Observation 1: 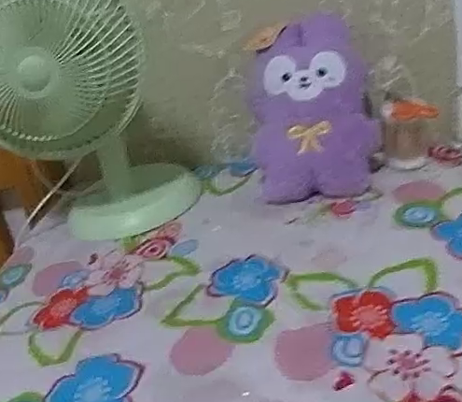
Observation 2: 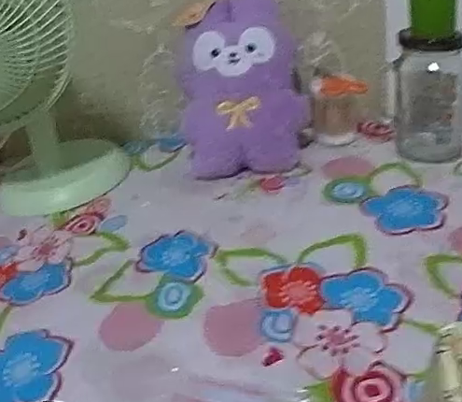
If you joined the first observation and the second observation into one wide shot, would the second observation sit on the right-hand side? Yes.
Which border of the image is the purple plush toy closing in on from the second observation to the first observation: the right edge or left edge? Right edge.
